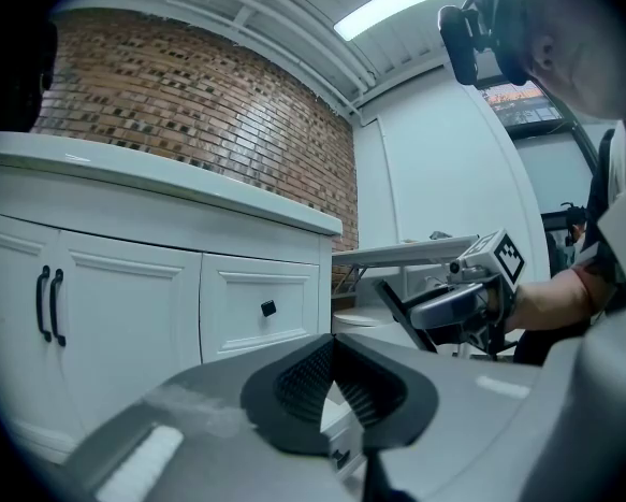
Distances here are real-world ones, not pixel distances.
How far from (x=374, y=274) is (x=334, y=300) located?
0.370 meters

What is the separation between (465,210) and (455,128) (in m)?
0.701

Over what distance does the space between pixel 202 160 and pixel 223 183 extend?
606 millimetres

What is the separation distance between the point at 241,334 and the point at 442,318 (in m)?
0.353

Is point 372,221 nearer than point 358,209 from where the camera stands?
Yes

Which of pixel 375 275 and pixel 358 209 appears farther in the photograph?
pixel 358 209

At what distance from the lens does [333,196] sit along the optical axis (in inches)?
48.06

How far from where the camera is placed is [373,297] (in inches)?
45.00

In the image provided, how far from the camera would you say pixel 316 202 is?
110.0cm

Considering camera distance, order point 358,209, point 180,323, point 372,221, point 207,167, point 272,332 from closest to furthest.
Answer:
point 180,323 < point 272,332 < point 207,167 < point 372,221 < point 358,209

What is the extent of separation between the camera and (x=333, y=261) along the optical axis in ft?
2.789

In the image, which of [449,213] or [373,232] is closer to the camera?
[449,213]

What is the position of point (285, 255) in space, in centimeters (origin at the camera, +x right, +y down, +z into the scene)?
(-6.9, 1.1, 39.7)

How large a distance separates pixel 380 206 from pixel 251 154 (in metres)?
1.025

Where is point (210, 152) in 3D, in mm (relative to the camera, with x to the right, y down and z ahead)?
(-522, -493, 676)

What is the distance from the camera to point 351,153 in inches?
57.85

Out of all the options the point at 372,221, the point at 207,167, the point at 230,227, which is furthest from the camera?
the point at 372,221

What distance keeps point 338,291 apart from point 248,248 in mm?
827

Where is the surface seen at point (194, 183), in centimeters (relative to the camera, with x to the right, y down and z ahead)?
(-21.2, -11.9, 24.4)

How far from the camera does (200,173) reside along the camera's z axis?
0.250m

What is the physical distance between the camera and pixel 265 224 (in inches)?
14.60

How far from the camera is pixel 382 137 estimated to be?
1256mm

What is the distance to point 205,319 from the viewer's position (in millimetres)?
268
